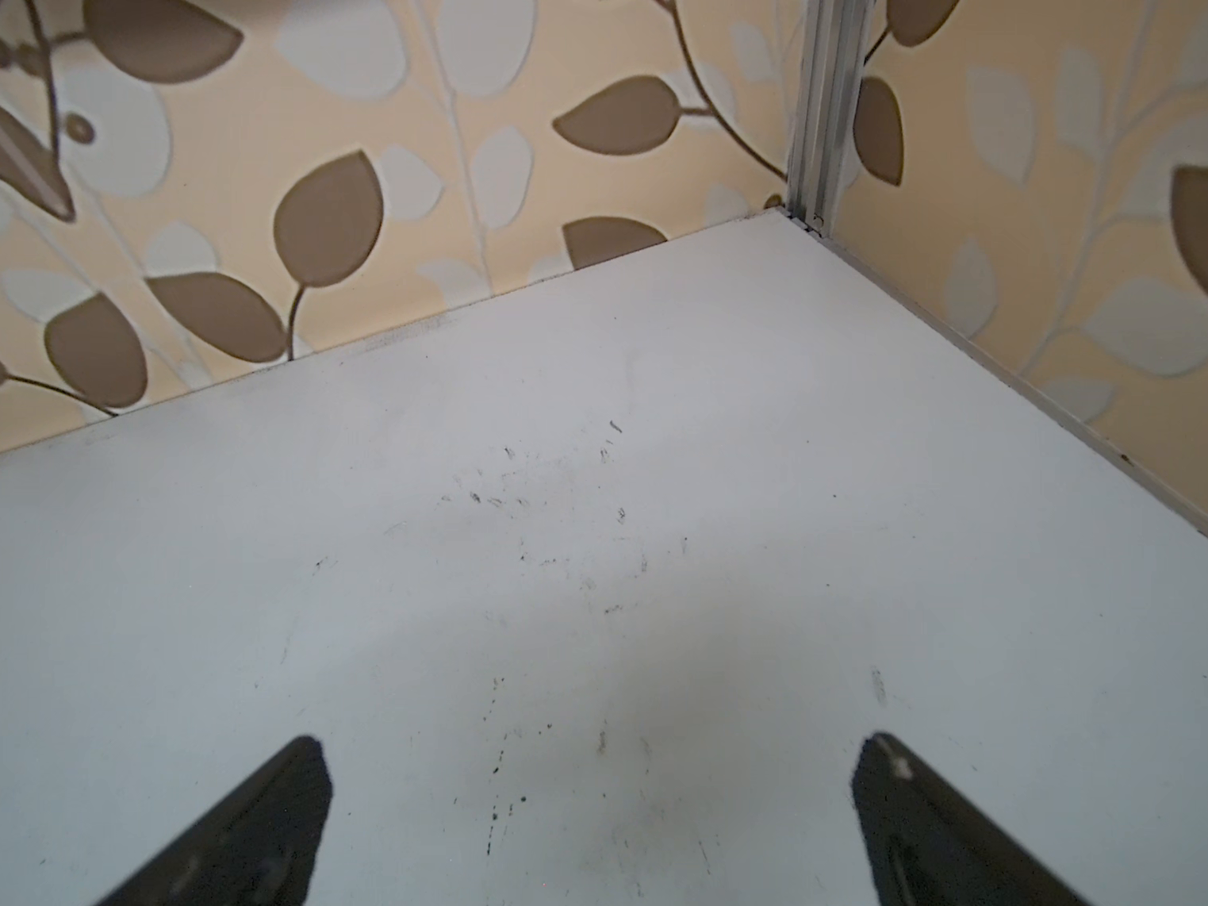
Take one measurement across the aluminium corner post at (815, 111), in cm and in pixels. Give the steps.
Actual span: about 5.0 cm
Edge pixels: (795, 108), (852, 118)
Span in the image = sqrt((852 - 795)^2 + (118 - 108)^2) = 58 px
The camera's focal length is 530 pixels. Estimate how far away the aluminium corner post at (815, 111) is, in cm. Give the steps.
Depth = focal length * actual span / span in the image = 530 * 5.0 / 58 = 45.7 cm
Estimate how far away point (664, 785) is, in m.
0.212
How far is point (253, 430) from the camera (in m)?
0.409
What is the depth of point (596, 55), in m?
0.415
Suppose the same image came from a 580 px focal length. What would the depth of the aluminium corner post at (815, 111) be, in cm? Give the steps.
Depth = focal length * actual span / span in the image = 580 * 5.0 / 58 = 50.0 cm
